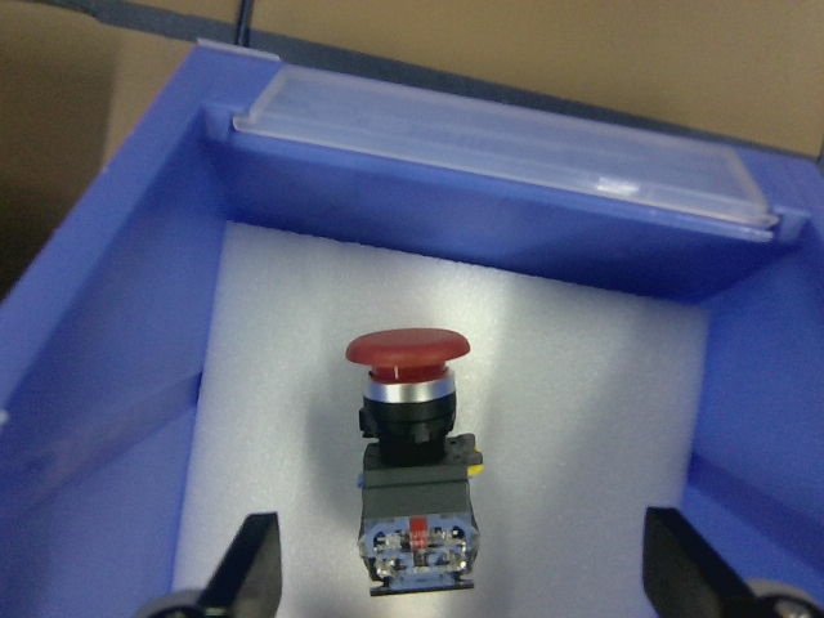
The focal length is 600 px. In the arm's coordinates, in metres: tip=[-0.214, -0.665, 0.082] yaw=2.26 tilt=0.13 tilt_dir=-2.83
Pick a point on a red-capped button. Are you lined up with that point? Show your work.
Red-capped button: pixel (402, 354)
Going straight down, the gripper lands at: (453, 508)
Error right in the picture ≈ -0.014 m
Error up in the picture ≈ 0.045 m
Picture right, in the arm's axes = (cos(yaw), sin(yaw)) = (cos(2.26), sin(2.26)) = (-0.636, 0.772)
Picture up, in the arm's axes = (-sin(yaw), cos(yaw)) = (-0.772, -0.636)
Move = error right × picture right + error up × picture up = -0.014 × (-0.636, 0.772) + 0.045 × (-0.772, -0.636) = (-0.026, -0.039) m
Target = tip + move = (-0.214, -0.665) + (-0.026, -0.039) = (-0.240, -0.704) m
Distance to move = √((-0.026)² + (-0.039)²) = 0.047 m
Lined up (within 0.02 m)? 0.047 ≥ 0.02, so no
